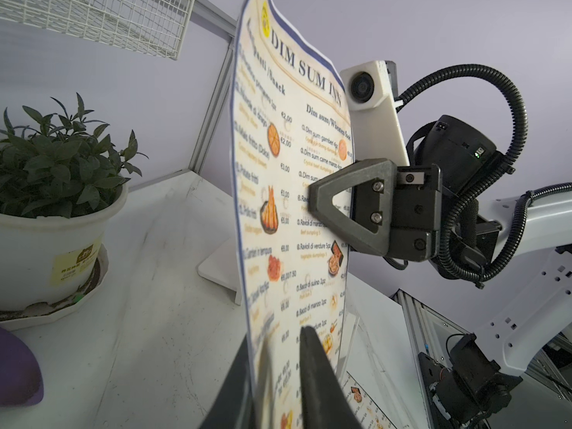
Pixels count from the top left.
If a tool must reach the menus seen at (292, 145) from the side facing the potted plant seen at (28, 190), is that right or left, from the camera's view?

Left

Would it be accurate to say the potted plant seen at (28, 190) is farther from the camera than the menus seen at (292, 145)?

Yes

Sliding the camera sideways to centre the potted plant seen at (28, 190), which way should it move, left or right?

Left

